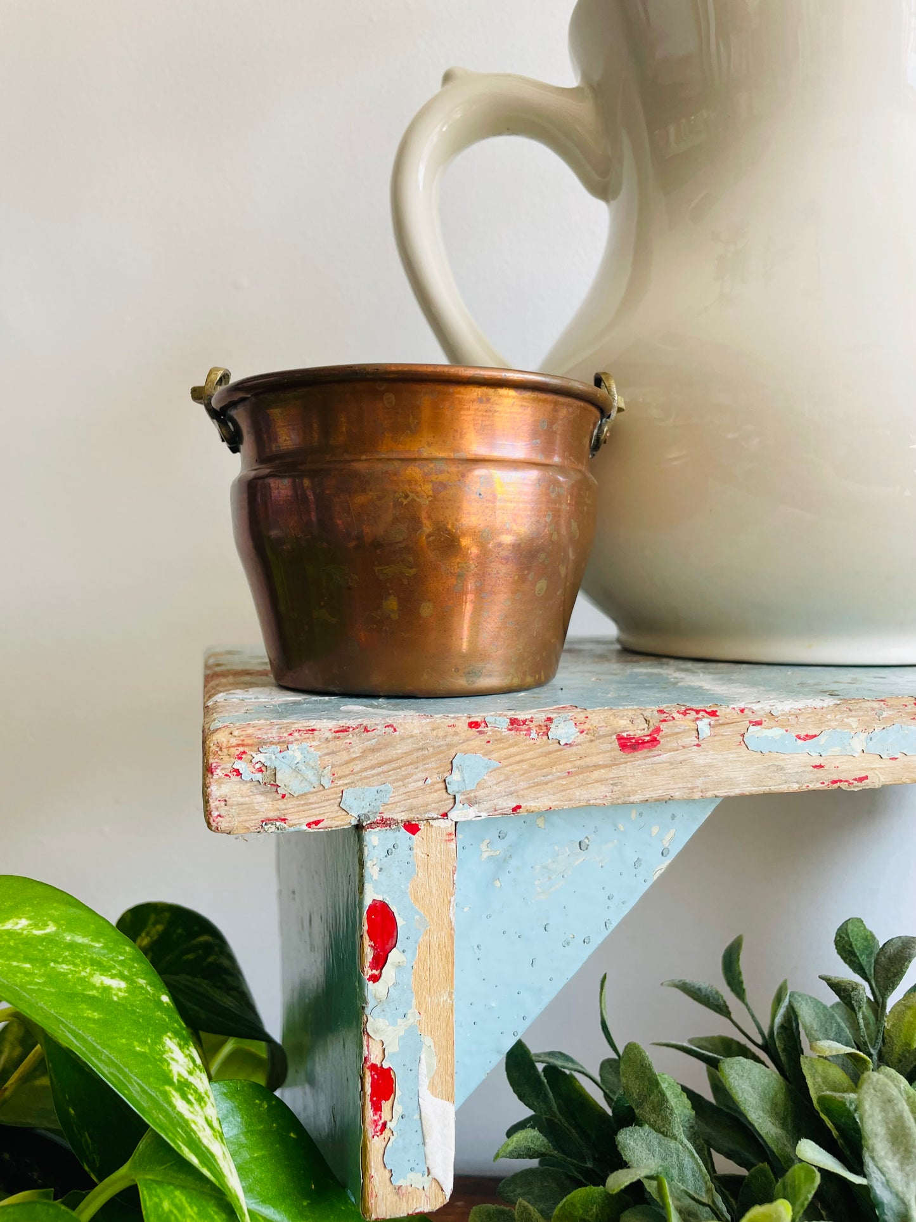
The physical width of the copper bucket seen at (412, 519) comes out to 10 centimetres.
End to end, the copper bucket rim seen at (411, 375) spans about 11 centimetres.
The real-world width of the pitcher handle seen at (454, 134) is close to 8 centimetres.
Looking at the pitcher handle seen at (454, 134) and the copper bucket seen at (412, 519), the camera sits closer to the copper bucket.
